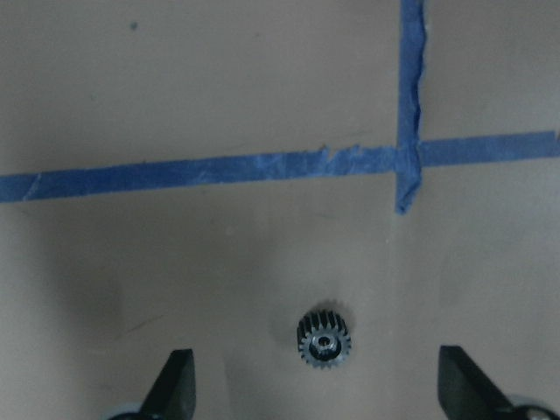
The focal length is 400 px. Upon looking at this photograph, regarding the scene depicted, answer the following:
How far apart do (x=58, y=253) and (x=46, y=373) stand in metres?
0.058

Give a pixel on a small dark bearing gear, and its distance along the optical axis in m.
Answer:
(325, 342), 0.169 m

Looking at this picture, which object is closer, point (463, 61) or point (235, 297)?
point (463, 61)

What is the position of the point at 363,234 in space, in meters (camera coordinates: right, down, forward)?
(0.032, 0.010, 0.161)

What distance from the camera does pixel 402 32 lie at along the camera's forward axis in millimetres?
139

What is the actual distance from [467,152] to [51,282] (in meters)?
0.170

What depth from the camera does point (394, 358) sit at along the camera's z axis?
18.0 cm

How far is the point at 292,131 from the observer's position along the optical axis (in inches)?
5.80

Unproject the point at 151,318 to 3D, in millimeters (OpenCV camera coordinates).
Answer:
(-55, 45, 168)

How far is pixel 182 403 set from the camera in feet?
0.426

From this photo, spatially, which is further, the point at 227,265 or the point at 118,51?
the point at 227,265

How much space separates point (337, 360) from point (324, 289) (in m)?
0.030

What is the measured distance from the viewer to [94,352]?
0.564 ft

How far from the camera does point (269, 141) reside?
0.486ft

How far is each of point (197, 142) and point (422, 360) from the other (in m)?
0.136

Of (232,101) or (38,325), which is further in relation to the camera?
(38,325)

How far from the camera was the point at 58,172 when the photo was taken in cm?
14.8

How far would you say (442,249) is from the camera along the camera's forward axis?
0.164 metres
